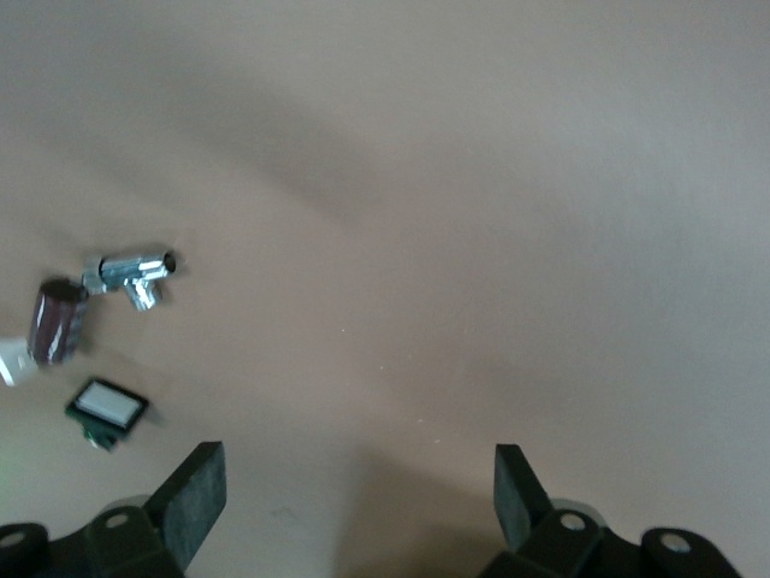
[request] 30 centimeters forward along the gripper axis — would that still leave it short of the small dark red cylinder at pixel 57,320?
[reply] nope
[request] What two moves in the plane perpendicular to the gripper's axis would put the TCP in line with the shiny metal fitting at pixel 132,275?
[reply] Aligning the claw with the shiny metal fitting at pixel 132,275 in the gripper's frame takes 16.1 centimeters to the left and 6.2 centimeters up.
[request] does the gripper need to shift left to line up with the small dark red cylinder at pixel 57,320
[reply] yep
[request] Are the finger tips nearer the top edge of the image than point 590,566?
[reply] Yep.
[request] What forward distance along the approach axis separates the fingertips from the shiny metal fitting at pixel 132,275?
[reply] That'd be 15.2 centimeters.
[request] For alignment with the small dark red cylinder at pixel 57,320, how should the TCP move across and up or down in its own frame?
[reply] Move 22.3 centimeters to the left and 2.9 centimeters up.
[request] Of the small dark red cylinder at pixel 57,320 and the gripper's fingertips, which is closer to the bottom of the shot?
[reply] The gripper's fingertips are nearer the bottom of the shot than the small dark red cylinder at pixel 57,320.
